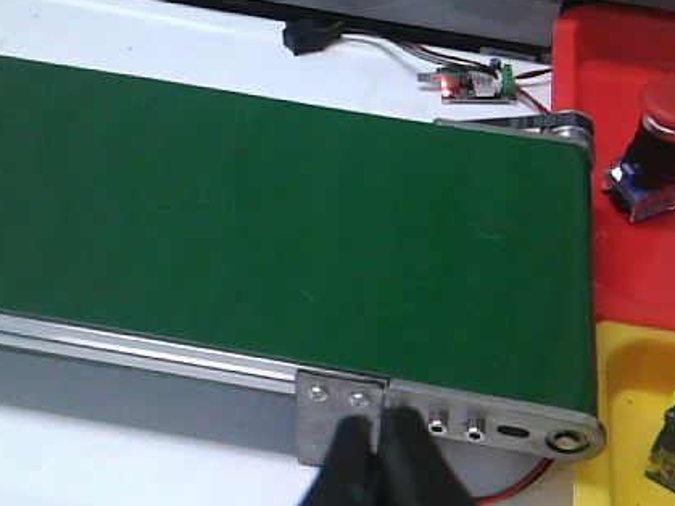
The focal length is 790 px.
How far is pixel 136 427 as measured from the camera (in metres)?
0.35

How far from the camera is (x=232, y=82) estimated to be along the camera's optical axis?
1.689ft

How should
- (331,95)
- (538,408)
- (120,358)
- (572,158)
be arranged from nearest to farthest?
(538,408) → (120,358) → (572,158) → (331,95)

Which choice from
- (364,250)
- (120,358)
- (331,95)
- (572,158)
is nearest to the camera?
(120,358)

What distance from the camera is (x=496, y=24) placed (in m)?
0.54

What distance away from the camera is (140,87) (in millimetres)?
392

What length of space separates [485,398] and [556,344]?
0.04 meters

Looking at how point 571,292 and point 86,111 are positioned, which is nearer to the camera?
point 571,292

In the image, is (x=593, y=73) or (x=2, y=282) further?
(x=593, y=73)

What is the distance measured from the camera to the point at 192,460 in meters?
0.34

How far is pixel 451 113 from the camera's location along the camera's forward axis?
1.647ft

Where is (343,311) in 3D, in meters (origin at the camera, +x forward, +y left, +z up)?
(0.307, -0.003, -0.023)

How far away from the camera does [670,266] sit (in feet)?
1.36

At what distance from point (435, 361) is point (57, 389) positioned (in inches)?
6.90

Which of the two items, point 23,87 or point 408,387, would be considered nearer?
point 408,387

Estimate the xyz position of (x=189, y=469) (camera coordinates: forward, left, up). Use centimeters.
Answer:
(33.7, 6.2, -9.1)

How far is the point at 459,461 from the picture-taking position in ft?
1.08

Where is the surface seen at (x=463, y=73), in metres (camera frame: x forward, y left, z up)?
(0.519, -0.083, 0.118)

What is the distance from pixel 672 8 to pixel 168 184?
0.34 meters

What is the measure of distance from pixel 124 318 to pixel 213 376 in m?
0.04

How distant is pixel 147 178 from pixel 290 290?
89 millimetres

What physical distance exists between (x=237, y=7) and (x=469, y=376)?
1.228 feet

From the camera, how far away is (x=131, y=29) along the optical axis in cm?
54.8
